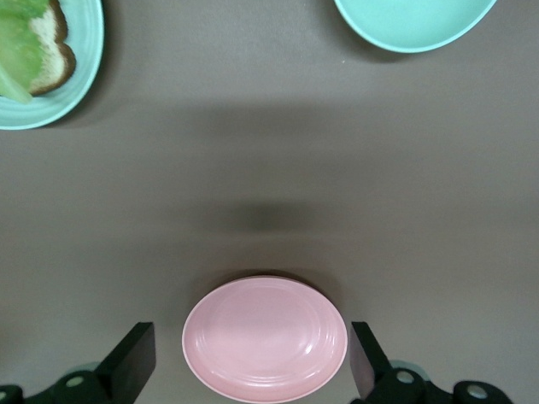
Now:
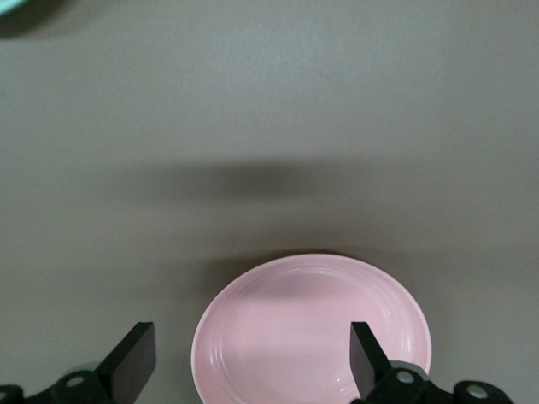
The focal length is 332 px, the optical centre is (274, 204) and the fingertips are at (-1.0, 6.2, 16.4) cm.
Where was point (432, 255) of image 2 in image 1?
[355, 279]
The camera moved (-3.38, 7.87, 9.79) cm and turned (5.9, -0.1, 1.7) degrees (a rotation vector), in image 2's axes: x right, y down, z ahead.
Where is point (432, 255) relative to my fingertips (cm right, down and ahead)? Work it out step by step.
Match in image 1: (355, 279)
Lens distortion: small
Corrected for the turn = (355, 279) rotated by (-5.9, 0.1, -1.7) degrees = (361, 313)
Parallax in x = 361 − 432 = -71 px
Pixels from centre = 361 − 274 = 87 px
Depth = (focal length × move right − pixels from centre × move ahead) / parallax = (332 × (-3.38) − 87 × 9.79) / (-71) = (-1122.16 − 851.73) / (-71) = -1973.89 / (-71) = 27.8 cm
Right of the camera = (x − centre x) × depth / focal length = (432 − 274) × 27.8 / 332 = 13.2 cm
Down from the camera = (y − centre y) × depth / focal length = (255 − 204) × 27.8 / 332 = 4.3 cm
From the fingertips = (right, down, depth) − fingertips = (13.2, 4.3, 27.8) − (-1.0, 6.2, 16.4) = (14.2, -1.9, 11.4) cm
Between the fingers? no
